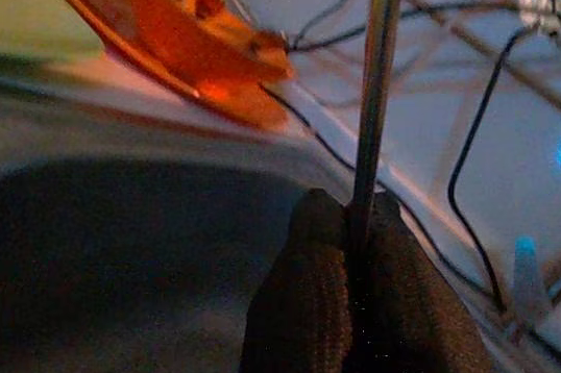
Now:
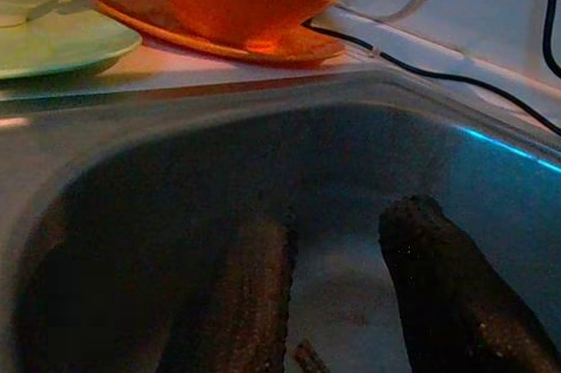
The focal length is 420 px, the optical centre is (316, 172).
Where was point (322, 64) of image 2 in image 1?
[262, 126]
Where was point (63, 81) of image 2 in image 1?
[4, 65]
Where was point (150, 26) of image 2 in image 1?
[109, 30]
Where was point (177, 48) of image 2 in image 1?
[131, 64]
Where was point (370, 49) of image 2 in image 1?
[307, 127]
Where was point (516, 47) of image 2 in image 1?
[427, 172]
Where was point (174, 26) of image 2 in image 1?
[135, 40]
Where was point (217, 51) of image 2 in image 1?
[169, 82]
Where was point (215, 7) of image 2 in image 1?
[183, 42]
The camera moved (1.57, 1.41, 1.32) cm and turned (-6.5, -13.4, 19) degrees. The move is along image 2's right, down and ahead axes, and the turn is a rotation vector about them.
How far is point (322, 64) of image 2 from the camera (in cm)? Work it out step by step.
Match in image 1: (262, 126)
Lens distortion: small
Corrected for the turn = (262, 126) rotated by (6.5, 13.4, -19) degrees = (339, 82)
Disparity in y = 82 − 64 = 18 px
Pixels from centre = 82 − 172 = -90 px
Depth = (focal length × move down − pixels from centre × move ahead) / disparity = (420 × 1.41 − (-90) × 1.32) / 18 = (592.2 − (-118.8)) / 18 = 711 / 18 = 39.5 cm
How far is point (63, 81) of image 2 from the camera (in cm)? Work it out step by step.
Match in image 1: (4, 65)
Lens distortion: small
Corrected for the turn = (4, 65) rotated by (6.5, 13.4, -19) degrees = (108, 113)
Disparity in x = 108 − 63 = 45 px
Pixels from centre = 108 − 316 = -208 px
Depth = (focal length × move right − pixels from centre × move ahead) / disparity = (420 × 1.57 − (-208) × 1.32) / 45 = (659.4 − (-274.56)) / 45 = 933.96 / 45 = 20.8 cm
